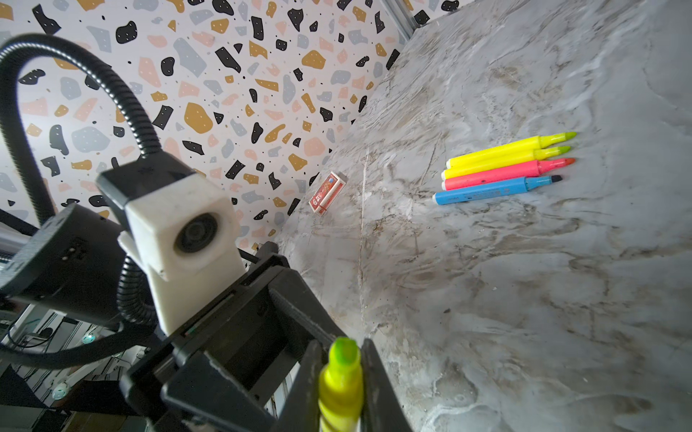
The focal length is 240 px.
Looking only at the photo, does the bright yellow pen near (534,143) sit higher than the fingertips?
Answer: Yep.
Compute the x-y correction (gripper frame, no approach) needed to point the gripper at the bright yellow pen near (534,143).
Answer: Shift 7.9 inches right and 1.4 inches up.
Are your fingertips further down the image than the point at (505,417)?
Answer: Nope.
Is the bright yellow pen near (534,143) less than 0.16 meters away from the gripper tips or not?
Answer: Nope
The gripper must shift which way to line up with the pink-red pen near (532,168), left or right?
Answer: My answer: right.
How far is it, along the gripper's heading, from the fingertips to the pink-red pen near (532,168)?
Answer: It's 6.5 inches.
